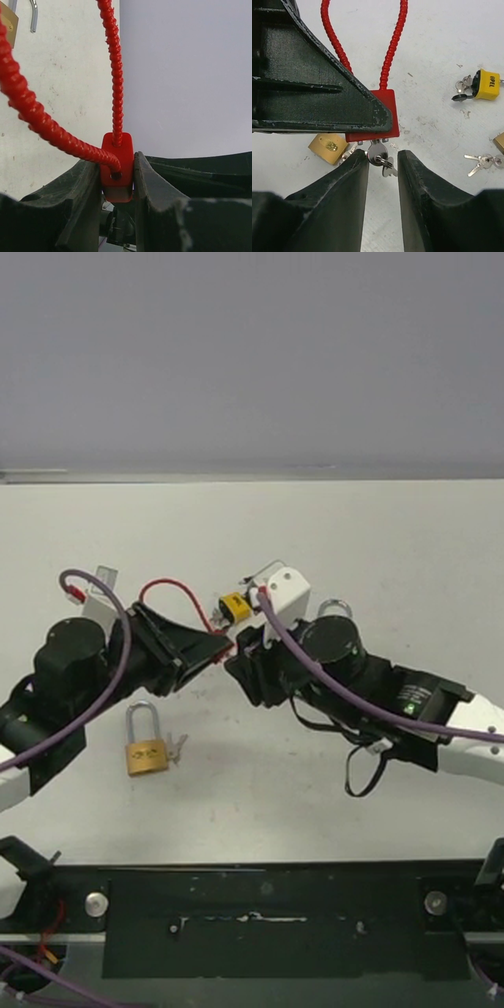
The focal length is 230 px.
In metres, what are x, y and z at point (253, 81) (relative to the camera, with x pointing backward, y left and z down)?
(-0.113, 0.061, -0.022)

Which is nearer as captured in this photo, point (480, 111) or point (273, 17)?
point (273, 17)

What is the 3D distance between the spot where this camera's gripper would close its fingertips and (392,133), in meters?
0.019

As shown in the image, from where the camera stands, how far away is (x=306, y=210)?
0.044 m

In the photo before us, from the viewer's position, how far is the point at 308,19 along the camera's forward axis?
1.664 ft

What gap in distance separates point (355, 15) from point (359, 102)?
42.6 cm

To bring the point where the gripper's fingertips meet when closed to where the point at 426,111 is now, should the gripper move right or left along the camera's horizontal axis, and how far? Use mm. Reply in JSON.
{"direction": "right", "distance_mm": 82}

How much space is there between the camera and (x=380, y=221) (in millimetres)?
347

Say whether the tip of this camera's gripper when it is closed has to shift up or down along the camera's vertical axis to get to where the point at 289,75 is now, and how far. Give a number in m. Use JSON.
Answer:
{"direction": "up", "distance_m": 0.046}

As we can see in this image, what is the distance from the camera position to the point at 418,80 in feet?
1.366

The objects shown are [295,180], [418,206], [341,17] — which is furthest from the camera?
[341,17]

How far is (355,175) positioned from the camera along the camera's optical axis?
9.9 cm

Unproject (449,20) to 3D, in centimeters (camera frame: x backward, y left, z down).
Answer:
(-45.0, -14.3, -21.2)

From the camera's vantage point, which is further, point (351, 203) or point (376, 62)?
point (376, 62)

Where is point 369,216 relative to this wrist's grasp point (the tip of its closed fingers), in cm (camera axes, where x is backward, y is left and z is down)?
(-20.2, 1.6, 12.1)

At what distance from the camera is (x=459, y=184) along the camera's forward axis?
34.6cm

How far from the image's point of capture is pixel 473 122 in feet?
1.229

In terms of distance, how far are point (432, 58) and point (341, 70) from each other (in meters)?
0.338

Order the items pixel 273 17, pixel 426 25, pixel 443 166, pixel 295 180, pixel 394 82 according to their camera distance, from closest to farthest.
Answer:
pixel 273 17
pixel 443 166
pixel 295 180
pixel 394 82
pixel 426 25

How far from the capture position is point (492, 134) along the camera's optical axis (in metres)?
0.363

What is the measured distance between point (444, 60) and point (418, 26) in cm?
9.7

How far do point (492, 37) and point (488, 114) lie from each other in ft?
0.526

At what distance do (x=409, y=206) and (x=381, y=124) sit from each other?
0.176ft

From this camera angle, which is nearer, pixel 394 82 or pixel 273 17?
pixel 273 17

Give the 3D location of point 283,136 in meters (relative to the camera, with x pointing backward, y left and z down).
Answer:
(-0.421, 0.172, 0.019)

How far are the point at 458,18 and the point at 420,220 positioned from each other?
0.476 m

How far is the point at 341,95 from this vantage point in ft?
0.425
